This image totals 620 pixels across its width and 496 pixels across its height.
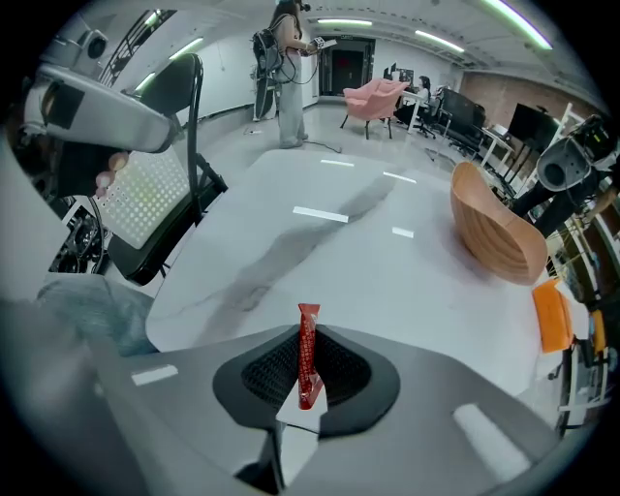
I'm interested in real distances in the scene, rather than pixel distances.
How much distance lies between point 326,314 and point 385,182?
28.0 cm

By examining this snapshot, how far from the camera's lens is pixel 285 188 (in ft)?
0.85

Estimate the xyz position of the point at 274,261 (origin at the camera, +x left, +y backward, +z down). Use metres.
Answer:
(0.044, -0.180, 0.011)

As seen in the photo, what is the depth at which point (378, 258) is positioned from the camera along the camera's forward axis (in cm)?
17.9

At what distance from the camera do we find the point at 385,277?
0.544 feet

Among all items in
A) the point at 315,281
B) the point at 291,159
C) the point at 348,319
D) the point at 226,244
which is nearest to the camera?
the point at 348,319

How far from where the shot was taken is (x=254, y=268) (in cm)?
17.5

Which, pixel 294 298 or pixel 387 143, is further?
pixel 387 143

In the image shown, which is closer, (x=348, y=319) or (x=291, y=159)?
(x=348, y=319)

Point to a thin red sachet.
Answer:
(308, 354)

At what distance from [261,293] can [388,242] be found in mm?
180

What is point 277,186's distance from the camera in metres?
0.26

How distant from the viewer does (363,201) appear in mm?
237

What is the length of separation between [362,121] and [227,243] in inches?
132.42

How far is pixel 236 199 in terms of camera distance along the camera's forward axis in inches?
9.73

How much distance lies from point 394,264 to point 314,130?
93.76 inches

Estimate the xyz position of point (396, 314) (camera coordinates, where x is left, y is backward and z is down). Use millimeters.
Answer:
(-97, -143, 69)

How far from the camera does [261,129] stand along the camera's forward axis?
1.97m
